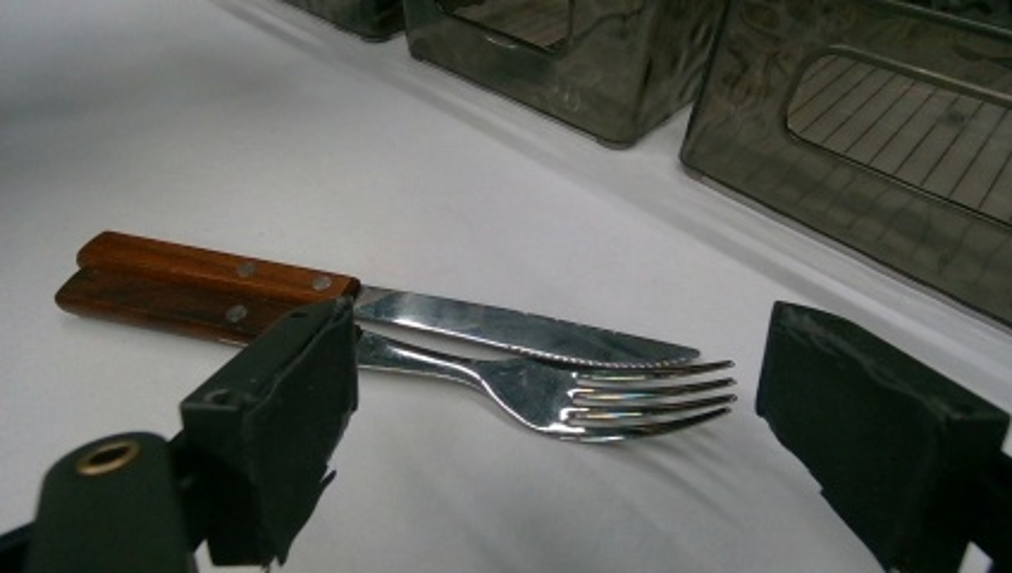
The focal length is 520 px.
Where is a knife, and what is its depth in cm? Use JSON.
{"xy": [538, 337], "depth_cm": 15.4}
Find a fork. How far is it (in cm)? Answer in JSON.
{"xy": [574, 404], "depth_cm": 14.2}
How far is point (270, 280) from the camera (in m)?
0.16
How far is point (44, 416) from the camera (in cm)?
14.2
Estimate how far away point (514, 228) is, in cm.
19.4
